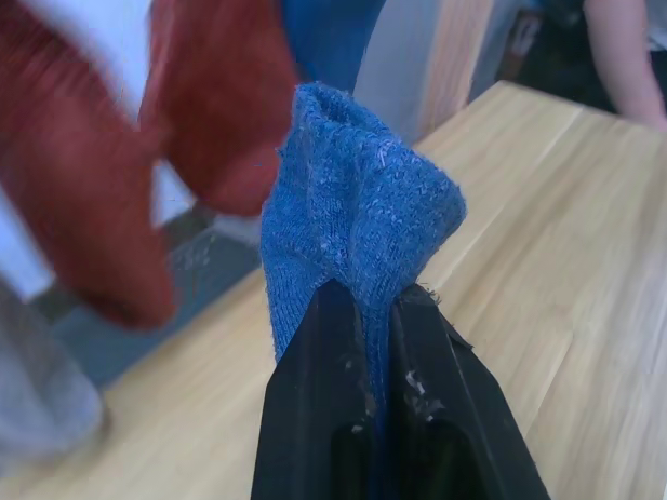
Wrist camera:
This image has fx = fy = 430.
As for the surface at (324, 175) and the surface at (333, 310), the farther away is the surface at (324, 175).
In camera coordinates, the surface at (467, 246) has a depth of 11.5 in.
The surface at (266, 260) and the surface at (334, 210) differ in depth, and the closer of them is the surface at (334, 210).
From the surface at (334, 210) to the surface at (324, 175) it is 0.4 in.
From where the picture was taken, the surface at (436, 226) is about 3.2 in away.
